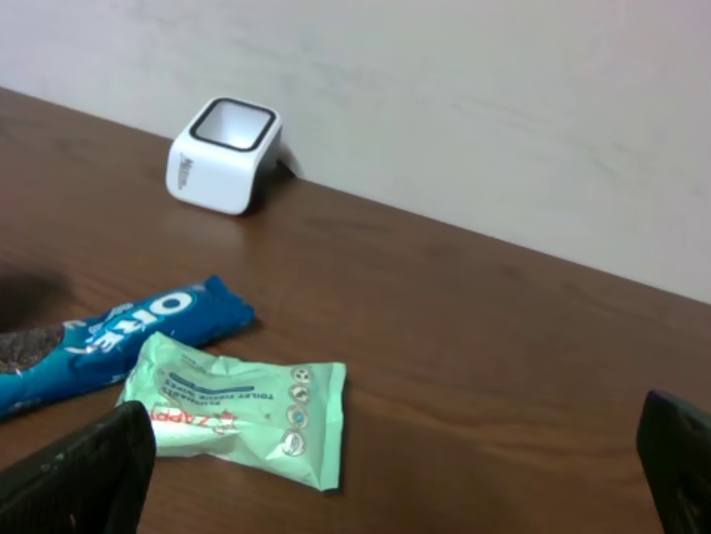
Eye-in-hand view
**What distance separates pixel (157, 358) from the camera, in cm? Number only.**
28.3

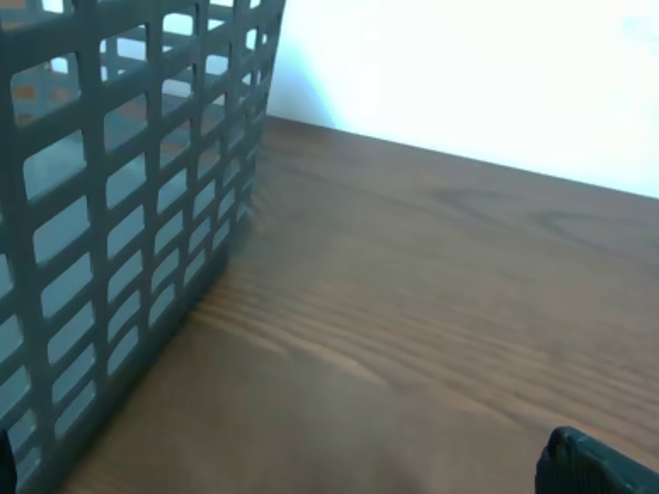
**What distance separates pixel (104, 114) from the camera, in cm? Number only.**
16.9

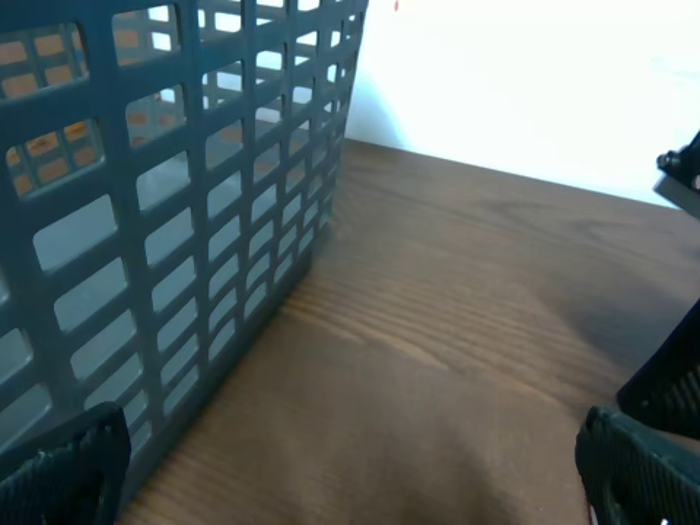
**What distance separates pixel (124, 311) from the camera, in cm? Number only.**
16.2

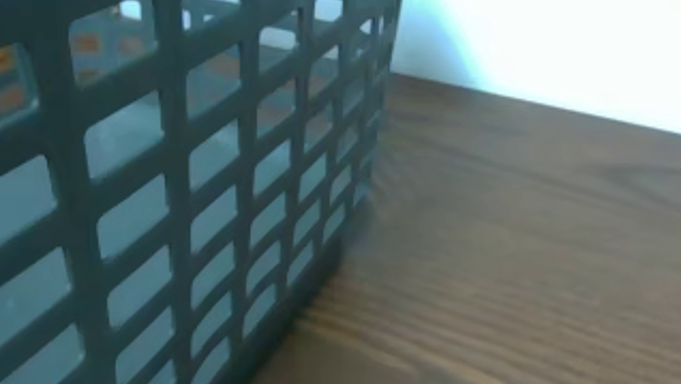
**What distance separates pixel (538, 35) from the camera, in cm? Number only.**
59.1

